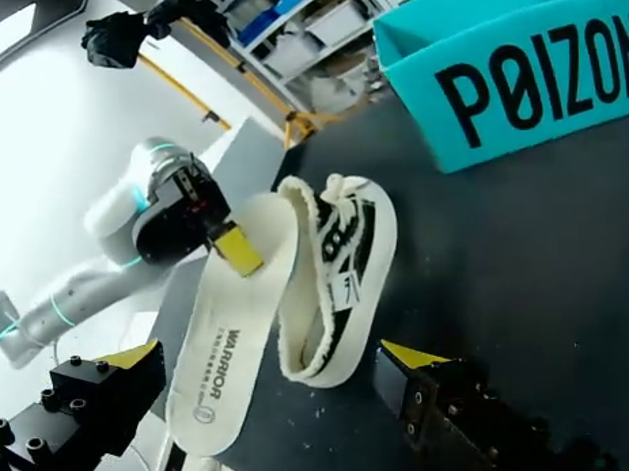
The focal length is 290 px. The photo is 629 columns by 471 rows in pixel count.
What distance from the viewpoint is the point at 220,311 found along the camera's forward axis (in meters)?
0.202

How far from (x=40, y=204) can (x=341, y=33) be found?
2250mm

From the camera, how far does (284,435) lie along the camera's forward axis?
25.9cm

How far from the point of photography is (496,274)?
225mm

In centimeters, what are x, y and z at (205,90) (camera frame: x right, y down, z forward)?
(-85.1, -121.6, 202.6)

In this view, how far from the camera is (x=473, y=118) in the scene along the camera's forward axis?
25.8cm

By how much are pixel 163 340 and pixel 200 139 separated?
1.720m

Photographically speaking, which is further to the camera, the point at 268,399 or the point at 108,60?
the point at 108,60

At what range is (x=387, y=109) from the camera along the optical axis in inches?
20.47

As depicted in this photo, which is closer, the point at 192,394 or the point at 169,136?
the point at 192,394

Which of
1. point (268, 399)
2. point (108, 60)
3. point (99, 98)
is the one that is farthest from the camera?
point (99, 98)

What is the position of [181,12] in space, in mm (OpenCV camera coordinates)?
(-833, -1568, 1377)

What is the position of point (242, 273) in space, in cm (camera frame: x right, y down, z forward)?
(-5.6, 3.0, 21.8)

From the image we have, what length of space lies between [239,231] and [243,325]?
3.12 inches

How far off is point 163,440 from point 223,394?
1.729 metres

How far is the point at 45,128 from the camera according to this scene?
1038 mm

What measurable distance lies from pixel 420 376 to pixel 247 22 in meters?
2.963

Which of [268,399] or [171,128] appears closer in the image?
[268,399]

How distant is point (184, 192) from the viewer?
0.845ft

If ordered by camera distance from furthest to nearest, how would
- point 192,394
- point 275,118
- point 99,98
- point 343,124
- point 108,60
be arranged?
1. point 275,118
2. point 99,98
3. point 108,60
4. point 343,124
5. point 192,394

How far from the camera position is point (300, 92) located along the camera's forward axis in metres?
2.445

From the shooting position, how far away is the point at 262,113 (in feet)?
7.187

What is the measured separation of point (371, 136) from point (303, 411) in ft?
1.487
